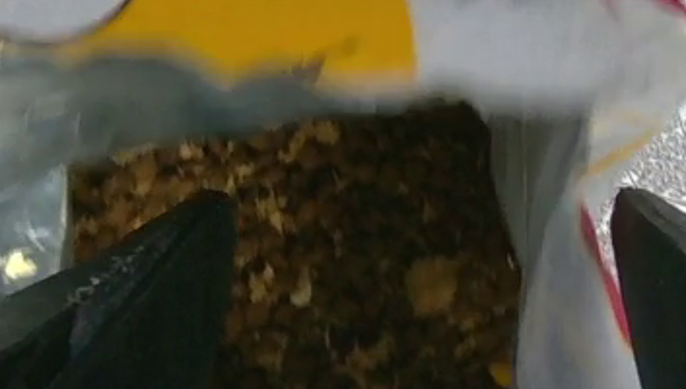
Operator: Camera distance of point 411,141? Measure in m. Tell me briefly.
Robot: The range from the camera to point 411,141 is 0.264 meters.
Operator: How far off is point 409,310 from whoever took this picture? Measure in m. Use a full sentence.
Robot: As far as I can tell, point 409,310 is 0.265 meters from the camera.
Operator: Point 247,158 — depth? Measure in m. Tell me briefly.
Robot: Point 247,158 has a depth from the camera of 0.264 meters.
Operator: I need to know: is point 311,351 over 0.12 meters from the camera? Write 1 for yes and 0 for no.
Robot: 1
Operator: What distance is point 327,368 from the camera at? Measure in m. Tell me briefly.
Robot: In camera coordinates, point 327,368 has a depth of 0.267 meters.
